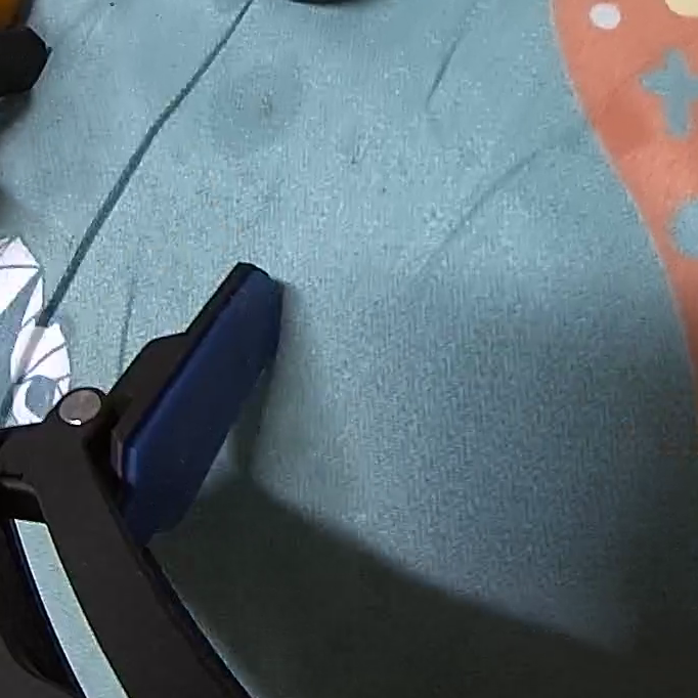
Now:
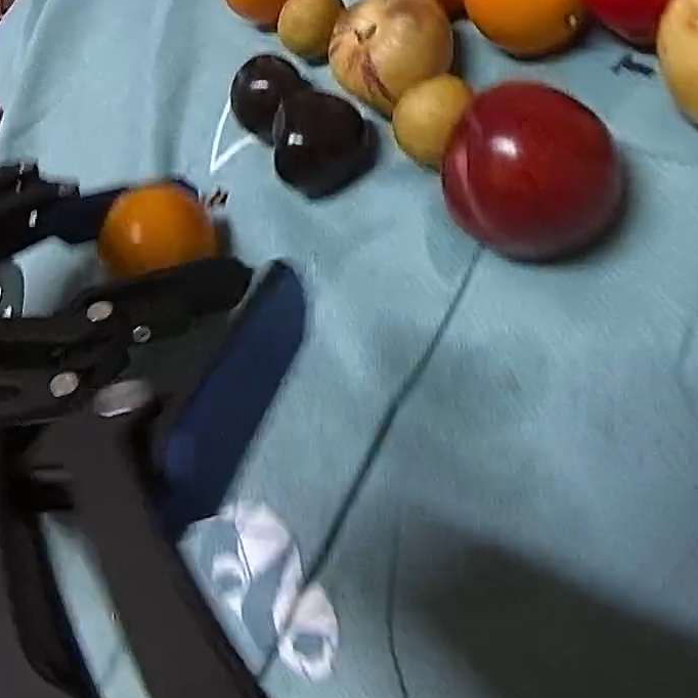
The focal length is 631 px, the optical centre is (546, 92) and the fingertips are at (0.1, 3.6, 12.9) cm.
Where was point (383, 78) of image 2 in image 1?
out of view
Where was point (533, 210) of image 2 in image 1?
out of view
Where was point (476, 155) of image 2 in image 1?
out of view
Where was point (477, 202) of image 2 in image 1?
out of view
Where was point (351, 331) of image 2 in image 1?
[127, 65]
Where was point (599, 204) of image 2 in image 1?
out of view
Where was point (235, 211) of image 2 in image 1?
out of view
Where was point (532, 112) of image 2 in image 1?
out of view
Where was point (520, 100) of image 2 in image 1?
out of view
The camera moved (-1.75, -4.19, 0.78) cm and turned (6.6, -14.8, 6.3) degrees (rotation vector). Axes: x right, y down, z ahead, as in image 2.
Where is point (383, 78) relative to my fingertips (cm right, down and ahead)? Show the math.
In image 1: out of view, so can't triangulate
Estimated depth ≈ 18.1 cm
Right of the camera = (x − centre x) × depth ÷ focal length = (383 − 546) × 18.1 ÷ 631 = -4.7 cm
Down from the camera = (y − centre y) × depth ÷ focal length = (78 − 92) × 18.1 ÷ 631 = -0.4 cm
Offset = (right, down, depth) − fingertips = (-4.7, -0.4, 18.1) − (0.1, 3.6, 12.9) = (-4.8, -4.0, 5.2) cm
Between the fingers? no
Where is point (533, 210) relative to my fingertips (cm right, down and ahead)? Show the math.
In image 1: out of view, so can't triangulate
Estimated depth ≈ 13.1 cm
Right of the camera = (x − centre x) × depth ÷ focal length = (533 − 546) × 13.1 ÷ 631 = -0.3 cm
Down from the camera = (y − centre y) × depth ÷ focal length = (210 − 92) × 13.1 ÷ 631 = 2.4 cm
Offset = (right, down, depth) − fingertips = (-0.3, 2.4, 13.1) − (0.1, 3.6, 12.9) = (-0.4, -1.2, 0.2) cm
Between the fingers? maybe
